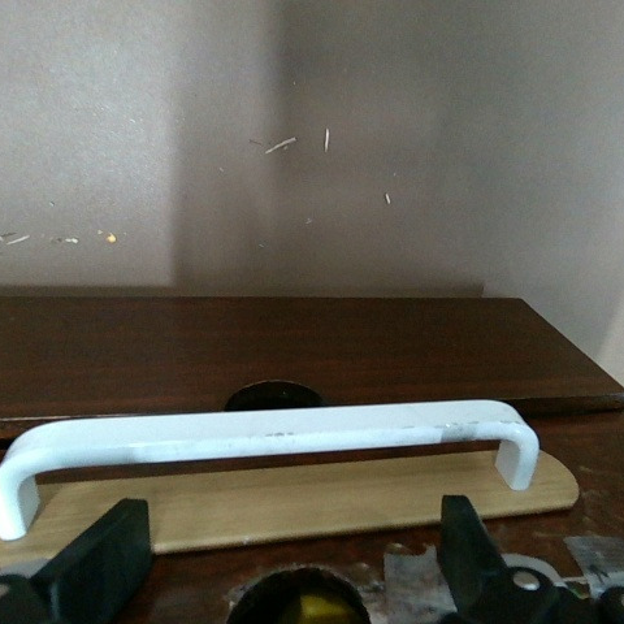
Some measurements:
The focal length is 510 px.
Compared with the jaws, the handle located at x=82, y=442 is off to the left.
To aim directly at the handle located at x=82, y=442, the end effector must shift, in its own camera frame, up.
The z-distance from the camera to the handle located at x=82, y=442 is 5.3 inches.
